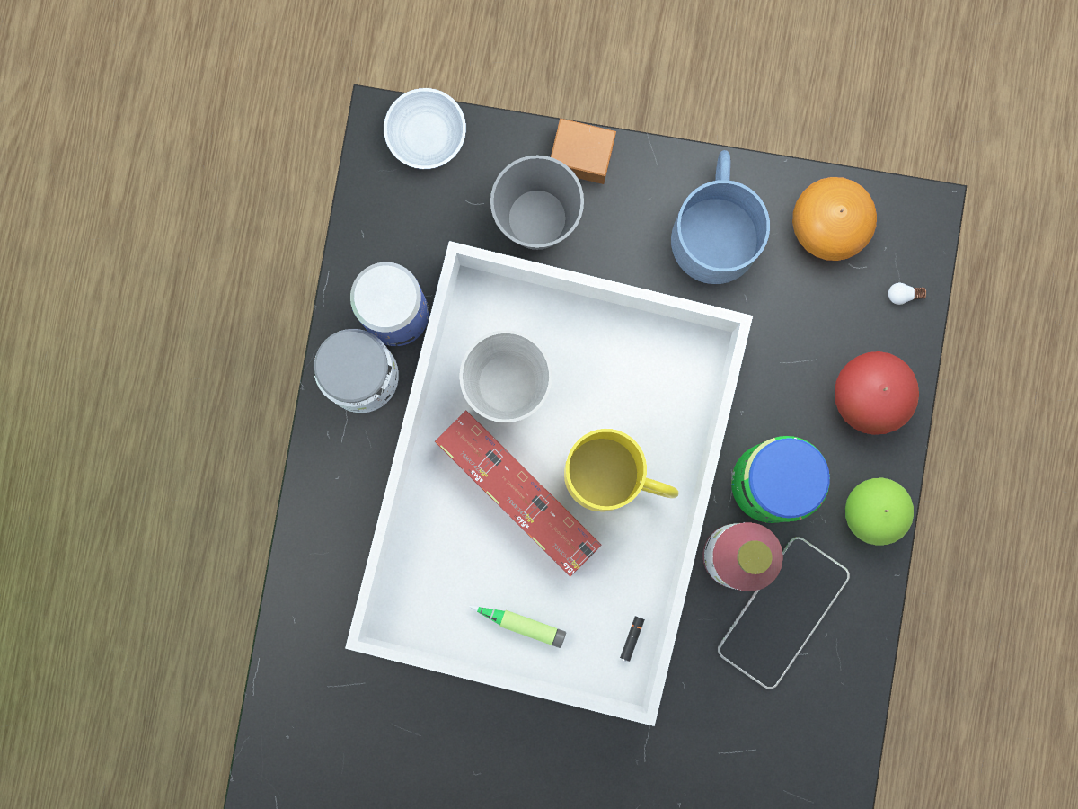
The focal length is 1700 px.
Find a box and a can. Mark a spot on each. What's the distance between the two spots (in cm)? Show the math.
Box: pixel (517, 493), depth ≈ 164.5 cm
Can: pixel (390, 303), depth ≈ 157.9 cm
Offset across the image ≈ 21.5 cm
Depth offset = 164.5 - 157.9 = 6.6 cm
Distance = sqrt(offset across the image^2 + depth offset^2) = sqrt(21.5^2 + 6.6^2) = 22.5 cm
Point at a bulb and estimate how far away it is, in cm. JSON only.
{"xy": [905, 293], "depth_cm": 168.2}
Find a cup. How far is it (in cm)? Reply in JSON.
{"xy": [536, 201], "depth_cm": 170.6}
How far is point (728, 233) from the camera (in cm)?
170.4
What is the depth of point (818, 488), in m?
1.554
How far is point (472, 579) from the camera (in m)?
1.677
